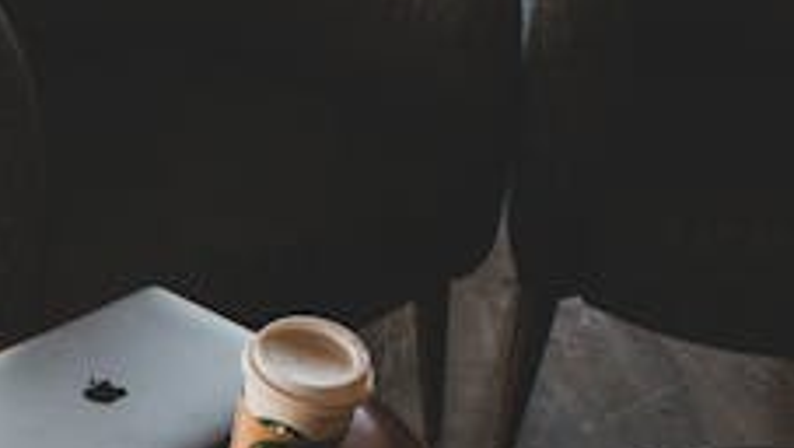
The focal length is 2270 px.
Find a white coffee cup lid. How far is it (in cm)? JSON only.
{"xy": [313, 362], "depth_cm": 150.6}
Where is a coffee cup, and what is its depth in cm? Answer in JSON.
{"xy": [295, 407], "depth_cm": 147.8}
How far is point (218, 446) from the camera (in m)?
1.586
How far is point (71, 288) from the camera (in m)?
1.845
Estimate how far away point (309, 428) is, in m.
1.490
